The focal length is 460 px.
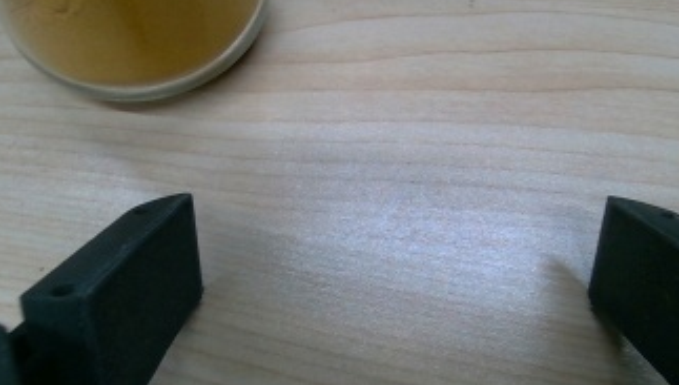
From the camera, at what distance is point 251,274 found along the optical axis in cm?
6.3

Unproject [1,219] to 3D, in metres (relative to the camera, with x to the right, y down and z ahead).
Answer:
(-0.050, 0.004, 0.069)

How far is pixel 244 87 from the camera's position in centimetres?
7.9

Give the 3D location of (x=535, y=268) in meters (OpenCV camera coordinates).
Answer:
(0.027, 0.010, 0.062)

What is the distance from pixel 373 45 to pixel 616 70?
43 mm

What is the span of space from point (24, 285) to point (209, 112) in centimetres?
3.6

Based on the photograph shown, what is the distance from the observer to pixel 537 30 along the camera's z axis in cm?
8.2

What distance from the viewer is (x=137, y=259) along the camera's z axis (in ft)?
0.142

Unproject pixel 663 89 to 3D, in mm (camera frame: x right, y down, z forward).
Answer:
(55, -18, 75)

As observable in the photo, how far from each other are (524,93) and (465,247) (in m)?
0.030

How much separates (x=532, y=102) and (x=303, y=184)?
0.040m

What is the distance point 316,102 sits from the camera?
76 mm

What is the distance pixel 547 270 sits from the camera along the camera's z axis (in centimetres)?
6.2

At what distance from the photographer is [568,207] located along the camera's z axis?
0.066 meters

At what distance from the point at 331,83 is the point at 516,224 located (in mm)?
38

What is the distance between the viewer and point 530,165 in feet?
0.228

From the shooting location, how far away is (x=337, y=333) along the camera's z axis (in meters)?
0.059

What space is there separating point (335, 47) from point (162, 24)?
2.9 cm
